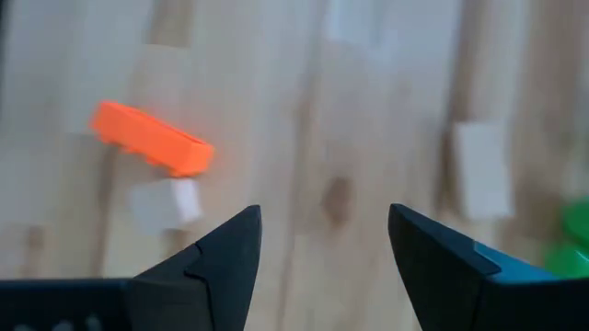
- Does the red-orange block at pixel (153, 138) sit on the left-hand side of the gripper in this picture? True or false?
- True
- How much up-down offset separates the red-orange block at pixel (153, 138) from the TCP's approach line in the tool frame?
- For the arm to point straight at the red-orange block at pixel (153, 138), its up/down shift in the gripper's own frame is 10 mm up.
- I'm aiming for the pale tan block at pixel (164, 204): left or right from here?
- Measured against the claw, the pale tan block at pixel (164, 204) lies left.
